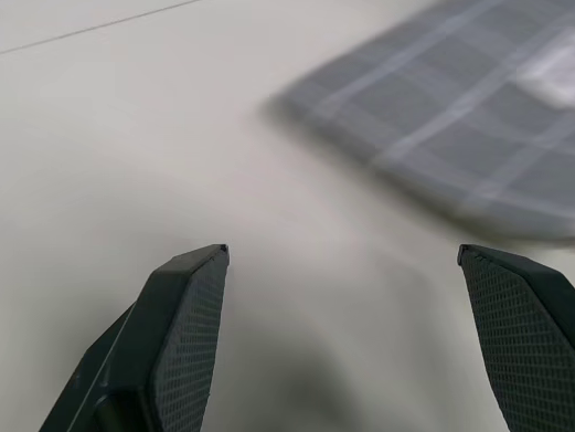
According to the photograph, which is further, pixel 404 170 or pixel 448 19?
pixel 448 19

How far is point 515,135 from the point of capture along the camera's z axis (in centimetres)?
18.1

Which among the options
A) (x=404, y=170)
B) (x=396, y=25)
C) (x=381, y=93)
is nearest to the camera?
(x=404, y=170)

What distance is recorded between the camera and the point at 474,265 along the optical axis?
0.314 ft

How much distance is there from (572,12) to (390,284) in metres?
0.264

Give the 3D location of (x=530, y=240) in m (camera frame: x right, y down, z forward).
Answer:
(0.080, 0.008, 0.139)

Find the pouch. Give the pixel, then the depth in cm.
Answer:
(482, 122), 18.6 cm

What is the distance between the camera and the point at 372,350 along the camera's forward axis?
10.9 centimetres

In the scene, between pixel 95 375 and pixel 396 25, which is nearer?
pixel 95 375

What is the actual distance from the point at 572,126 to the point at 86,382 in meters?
0.211

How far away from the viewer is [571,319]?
0.064 metres

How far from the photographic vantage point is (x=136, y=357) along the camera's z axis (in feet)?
0.201

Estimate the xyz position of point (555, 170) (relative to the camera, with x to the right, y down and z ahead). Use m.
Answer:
(0.105, -0.018, 0.166)

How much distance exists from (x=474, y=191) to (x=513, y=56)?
4.77 inches

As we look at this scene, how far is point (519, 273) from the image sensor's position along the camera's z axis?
75 mm

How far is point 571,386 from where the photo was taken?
2.32 inches

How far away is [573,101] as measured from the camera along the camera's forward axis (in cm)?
20.5
